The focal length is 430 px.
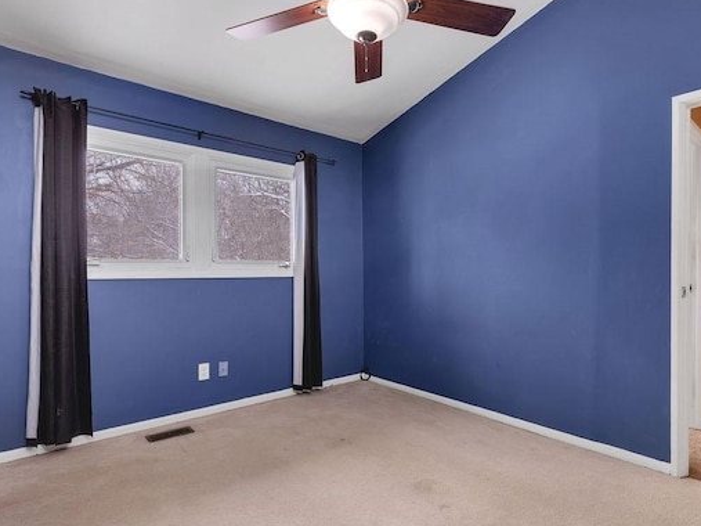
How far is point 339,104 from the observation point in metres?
3.62

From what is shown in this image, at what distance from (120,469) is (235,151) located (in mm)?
2370

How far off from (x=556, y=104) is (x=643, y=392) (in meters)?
1.86

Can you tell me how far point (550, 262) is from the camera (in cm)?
287

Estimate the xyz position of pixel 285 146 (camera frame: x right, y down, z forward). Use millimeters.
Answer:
(-578, -1037, 3787)

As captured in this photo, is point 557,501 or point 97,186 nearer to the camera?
point 557,501

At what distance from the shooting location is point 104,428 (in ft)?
9.08

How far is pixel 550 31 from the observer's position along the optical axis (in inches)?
114

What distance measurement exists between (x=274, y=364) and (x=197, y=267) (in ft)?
3.55

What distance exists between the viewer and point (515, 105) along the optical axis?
3080mm

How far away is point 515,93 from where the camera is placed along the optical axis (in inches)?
121

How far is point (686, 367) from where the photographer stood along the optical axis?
2.31m

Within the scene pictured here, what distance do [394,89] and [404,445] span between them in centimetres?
272

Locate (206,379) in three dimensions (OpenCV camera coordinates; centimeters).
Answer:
(-112, 91, 327)

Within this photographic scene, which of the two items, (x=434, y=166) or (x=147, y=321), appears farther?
(x=434, y=166)

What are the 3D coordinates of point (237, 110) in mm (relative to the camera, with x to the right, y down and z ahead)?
(-926, -1245, 3475)

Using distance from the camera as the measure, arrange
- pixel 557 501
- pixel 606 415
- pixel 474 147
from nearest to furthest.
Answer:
pixel 557 501 < pixel 606 415 < pixel 474 147

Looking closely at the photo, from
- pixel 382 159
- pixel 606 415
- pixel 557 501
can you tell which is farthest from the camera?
pixel 382 159

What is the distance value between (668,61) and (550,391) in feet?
6.74

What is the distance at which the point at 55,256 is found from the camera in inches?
99.7

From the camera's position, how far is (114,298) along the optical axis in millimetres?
2838

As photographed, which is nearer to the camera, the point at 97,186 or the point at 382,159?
the point at 97,186

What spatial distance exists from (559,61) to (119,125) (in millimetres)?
2971
